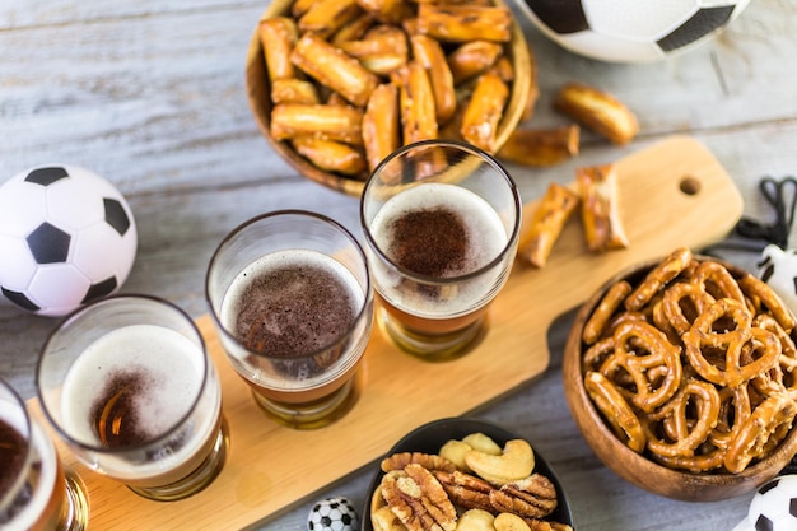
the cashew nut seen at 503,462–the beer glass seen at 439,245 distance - 10.0 centimeters
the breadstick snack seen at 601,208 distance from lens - 65.0 centimeters
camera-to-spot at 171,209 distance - 67.3 centimeters
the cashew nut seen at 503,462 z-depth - 57.0 centimeters
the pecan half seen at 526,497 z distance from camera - 56.6 centimeters
